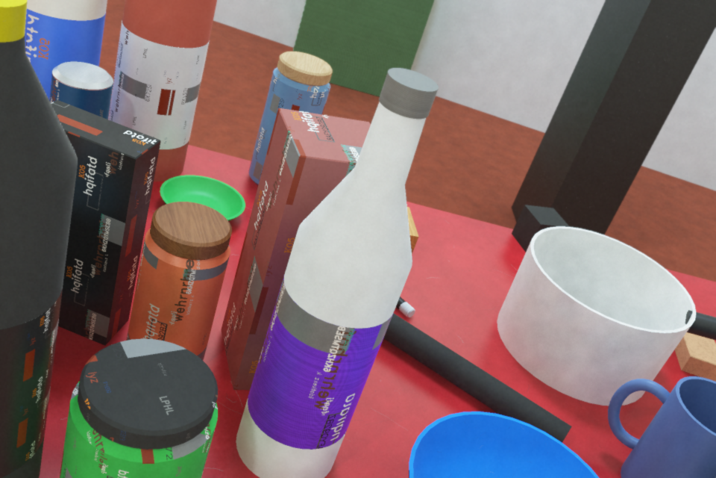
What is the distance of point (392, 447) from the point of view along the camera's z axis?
0.626m

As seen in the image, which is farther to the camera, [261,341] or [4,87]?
[261,341]

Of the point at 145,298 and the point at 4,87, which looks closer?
the point at 4,87

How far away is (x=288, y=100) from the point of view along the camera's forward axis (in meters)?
0.849

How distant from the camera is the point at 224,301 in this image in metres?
0.719

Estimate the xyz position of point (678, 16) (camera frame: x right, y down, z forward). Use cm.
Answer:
(96.8, -67.3, 238.3)

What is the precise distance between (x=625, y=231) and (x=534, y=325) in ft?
8.797

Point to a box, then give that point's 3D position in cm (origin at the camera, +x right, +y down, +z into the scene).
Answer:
(697, 355), at (36.2, 12.4, 84.0)

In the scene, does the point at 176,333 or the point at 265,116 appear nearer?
the point at 176,333

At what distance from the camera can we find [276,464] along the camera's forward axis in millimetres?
552

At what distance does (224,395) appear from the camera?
0.620 meters

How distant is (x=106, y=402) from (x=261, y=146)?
0.489 meters

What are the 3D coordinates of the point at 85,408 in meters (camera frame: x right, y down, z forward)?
(-0.152, 0.095, 0.441)

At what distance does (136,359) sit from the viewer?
0.476 meters

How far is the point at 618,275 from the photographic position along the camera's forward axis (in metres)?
0.855

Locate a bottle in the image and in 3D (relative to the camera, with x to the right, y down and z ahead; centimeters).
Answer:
[337,298], at (-1.2, 3.6, 47.7)

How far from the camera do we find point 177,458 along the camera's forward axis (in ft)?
1.473

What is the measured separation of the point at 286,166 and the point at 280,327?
4.43 inches

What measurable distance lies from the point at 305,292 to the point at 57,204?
16.2 cm
